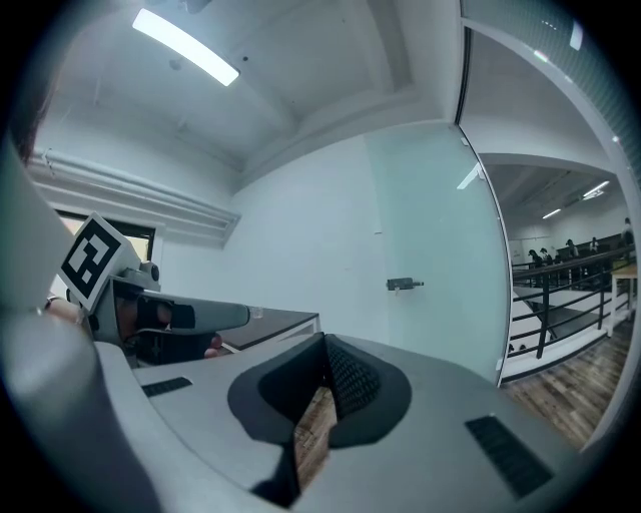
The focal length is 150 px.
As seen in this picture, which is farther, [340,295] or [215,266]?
[215,266]

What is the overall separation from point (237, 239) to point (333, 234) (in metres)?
1.604

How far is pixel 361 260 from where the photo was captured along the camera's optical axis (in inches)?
52.35

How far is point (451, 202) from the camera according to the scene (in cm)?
96.1

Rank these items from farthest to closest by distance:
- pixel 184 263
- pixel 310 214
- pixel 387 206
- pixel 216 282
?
pixel 216 282, pixel 184 263, pixel 310 214, pixel 387 206

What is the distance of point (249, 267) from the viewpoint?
1.995 meters

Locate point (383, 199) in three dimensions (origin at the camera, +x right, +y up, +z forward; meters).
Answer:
(0.524, 0.499, 1.216)

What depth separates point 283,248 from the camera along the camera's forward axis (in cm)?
173.9

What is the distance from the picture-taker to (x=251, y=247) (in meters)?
2.016

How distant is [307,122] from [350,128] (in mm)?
841

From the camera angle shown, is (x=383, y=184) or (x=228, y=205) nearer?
(x=383, y=184)

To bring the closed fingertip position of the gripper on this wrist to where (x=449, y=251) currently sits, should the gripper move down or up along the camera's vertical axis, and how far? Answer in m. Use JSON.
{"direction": "up", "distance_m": 0.095}

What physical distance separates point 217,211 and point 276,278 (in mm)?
1402

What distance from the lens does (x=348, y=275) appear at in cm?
136.7

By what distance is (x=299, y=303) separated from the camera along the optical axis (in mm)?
1570

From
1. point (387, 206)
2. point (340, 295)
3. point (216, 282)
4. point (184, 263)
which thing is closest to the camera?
point (387, 206)

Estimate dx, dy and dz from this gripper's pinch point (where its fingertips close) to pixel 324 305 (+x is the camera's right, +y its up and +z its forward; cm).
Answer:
(2.3, -41.0, 133.8)

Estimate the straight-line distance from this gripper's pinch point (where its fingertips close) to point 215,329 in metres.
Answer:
0.084

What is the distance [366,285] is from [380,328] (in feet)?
1.286

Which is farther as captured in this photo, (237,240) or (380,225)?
(237,240)

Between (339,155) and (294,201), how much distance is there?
0.743 meters

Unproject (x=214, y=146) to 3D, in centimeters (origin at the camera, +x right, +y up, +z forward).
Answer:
(-204.4, 210.9, 215.1)

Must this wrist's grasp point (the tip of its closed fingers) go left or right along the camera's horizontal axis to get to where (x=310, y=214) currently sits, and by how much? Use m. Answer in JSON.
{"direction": "left", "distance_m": 0.117}

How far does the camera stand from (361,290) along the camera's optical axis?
130.0cm

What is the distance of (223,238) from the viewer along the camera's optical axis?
7.893 ft

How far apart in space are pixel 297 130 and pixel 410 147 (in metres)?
1.928

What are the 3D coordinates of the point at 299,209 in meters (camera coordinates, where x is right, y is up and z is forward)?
(-0.258, 0.548, 1.693)
